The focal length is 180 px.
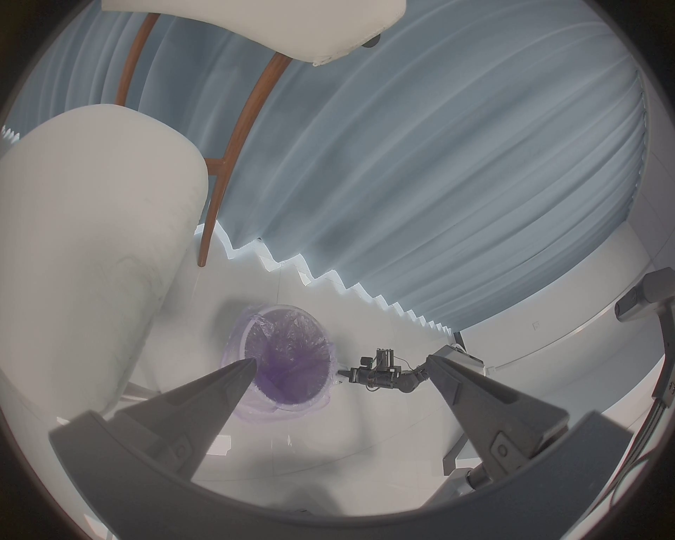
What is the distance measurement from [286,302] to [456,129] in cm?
87.1

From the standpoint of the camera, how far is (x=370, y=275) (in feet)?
3.060

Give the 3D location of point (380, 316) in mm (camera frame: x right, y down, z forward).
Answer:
(274, 292, 1123)

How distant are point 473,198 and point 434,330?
1381 mm

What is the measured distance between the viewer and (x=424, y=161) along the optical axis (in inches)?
19.71

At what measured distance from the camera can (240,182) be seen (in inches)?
20.75

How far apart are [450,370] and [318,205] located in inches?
24.05

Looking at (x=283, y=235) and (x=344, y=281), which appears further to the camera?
(x=344, y=281)

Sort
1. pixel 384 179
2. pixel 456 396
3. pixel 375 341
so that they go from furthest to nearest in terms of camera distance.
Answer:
pixel 375 341
pixel 384 179
pixel 456 396

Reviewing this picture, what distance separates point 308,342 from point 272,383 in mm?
140

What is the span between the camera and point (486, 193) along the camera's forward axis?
1.774ft

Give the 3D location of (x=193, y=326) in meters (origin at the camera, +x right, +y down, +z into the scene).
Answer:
(-0.426, 0.165, 0.444)

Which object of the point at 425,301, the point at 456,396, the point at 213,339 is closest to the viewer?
the point at 456,396

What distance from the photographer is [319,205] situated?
60.5 centimetres

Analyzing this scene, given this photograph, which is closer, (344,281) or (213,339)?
(213,339)

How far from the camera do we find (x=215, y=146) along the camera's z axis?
0.383 metres

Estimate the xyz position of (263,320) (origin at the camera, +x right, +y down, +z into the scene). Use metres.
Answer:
(-0.168, 0.115, 0.396)

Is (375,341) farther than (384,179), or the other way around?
(375,341)

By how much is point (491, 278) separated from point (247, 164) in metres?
1.496

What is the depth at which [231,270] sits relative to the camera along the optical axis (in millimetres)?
625

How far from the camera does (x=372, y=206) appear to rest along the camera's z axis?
661mm

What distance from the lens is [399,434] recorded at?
69.7 centimetres

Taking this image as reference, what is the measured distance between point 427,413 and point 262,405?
114.4 centimetres
